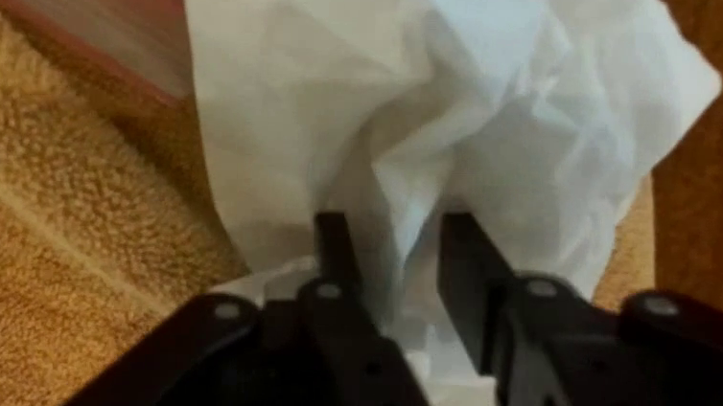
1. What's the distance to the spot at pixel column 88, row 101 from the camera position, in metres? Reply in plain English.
Seen from the camera, the spot at pixel column 88, row 101 lies at a depth of 0.151 metres.
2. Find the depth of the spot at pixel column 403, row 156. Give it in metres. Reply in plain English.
The distance from the camera to the spot at pixel column 403, row 156 is 0.145 metres.
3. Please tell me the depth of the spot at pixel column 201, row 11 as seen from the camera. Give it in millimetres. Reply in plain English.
The camera sees the spot at pixel column 201, row 11 at a depth of 131 millimetres.
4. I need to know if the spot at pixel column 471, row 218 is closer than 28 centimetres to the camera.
Yes.
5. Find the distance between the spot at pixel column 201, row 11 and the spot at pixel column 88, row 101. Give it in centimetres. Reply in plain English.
The spot at pixel column 201, row 11 and the spot at pixel column 88, row 101 sit about 3.9 centimetres from each other.
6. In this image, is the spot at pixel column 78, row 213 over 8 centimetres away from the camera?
Yes.
